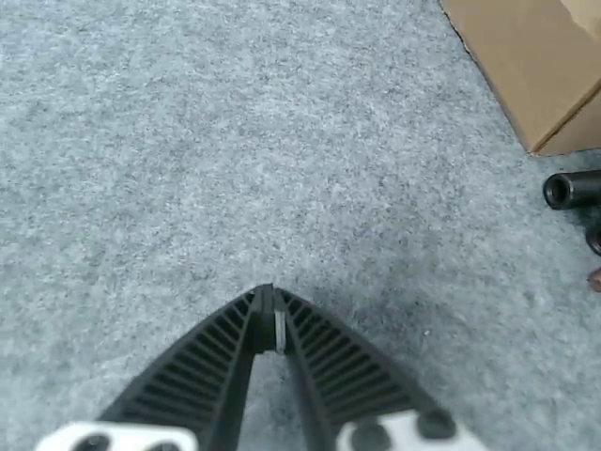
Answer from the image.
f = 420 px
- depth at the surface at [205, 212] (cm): 19.4
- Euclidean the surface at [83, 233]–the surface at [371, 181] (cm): 13.5
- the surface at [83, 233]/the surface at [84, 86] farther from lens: surface at [84, 86]
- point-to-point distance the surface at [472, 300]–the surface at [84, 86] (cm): 21.6
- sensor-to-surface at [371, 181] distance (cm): 21.2
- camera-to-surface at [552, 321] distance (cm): 19.0
